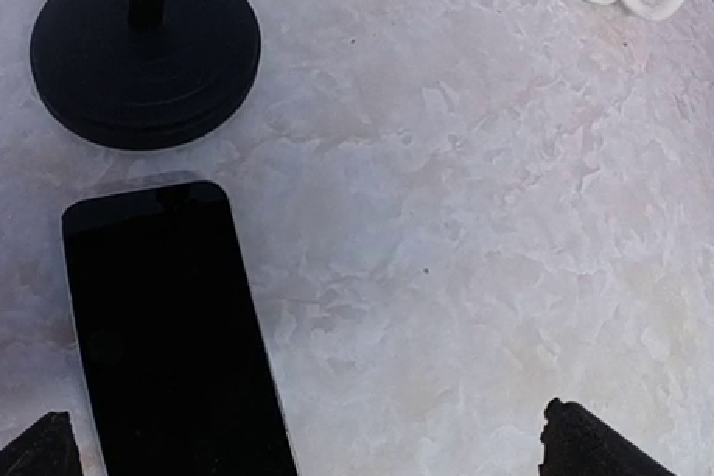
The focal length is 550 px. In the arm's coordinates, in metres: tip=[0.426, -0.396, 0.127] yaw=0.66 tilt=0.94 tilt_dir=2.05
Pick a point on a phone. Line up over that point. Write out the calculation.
Phone: pixel (195, 441)
Where the gripper would land: (243, 438)
Offset right in the image ≈ -0.018 m
Offset up in the image ≈ -0.002 m
Image right, in the arm's axes = (cos(yaw), sin(yaw)) = (cos(0.66), sin(0.66)) = (0.790, 0.613)
Image up, in the arm's axes = (-sin(yaw), cos(yaw)) = (-0.613, 0.790)
Move = offset right × image right + offset up × image up = -0.018 × (0.790, 0.613) + (-0.002) × (-0.613, 0.790) = (-0.013, -0.013) m
Goal = tip + move = (0.426, -0.396) + (-0.013, -0.013) = (0.413, -0.409) m
Length of the move = √((-0.013)² + (-0.013)²) = 0.018 m
Lined up before moving (within 0.02 m)? 0.018 < 0.02, so yes
